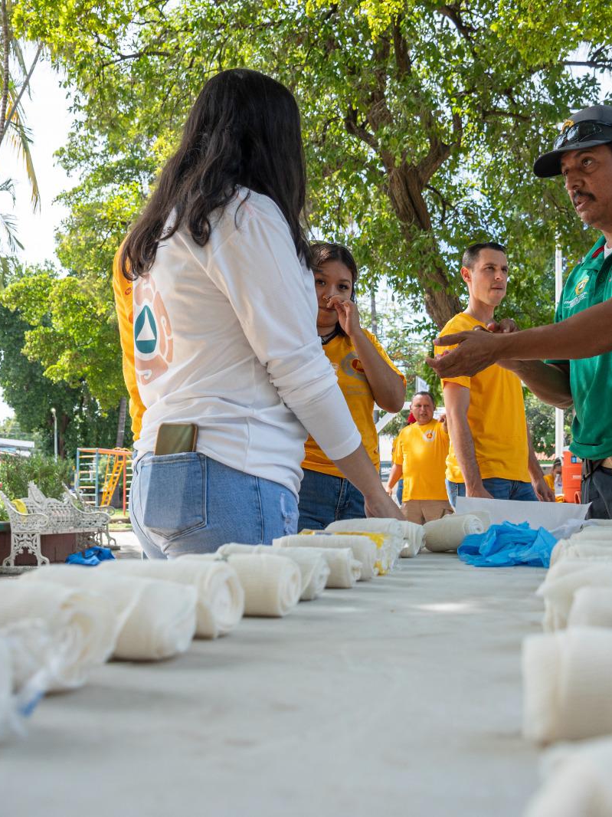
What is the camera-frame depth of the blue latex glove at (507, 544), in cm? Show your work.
Edges: (460, 543), (555, 544)
Actual span across the line of sight ~ 23.6 cm
Span in the image = sqrt((555 - 460)**2 + (544 - 543)**2) = 95 px
Focal length ~ 870 px
Depth = focal length * actual span / span in the image = 870 * 23.6 / 95 = 216.1 cm
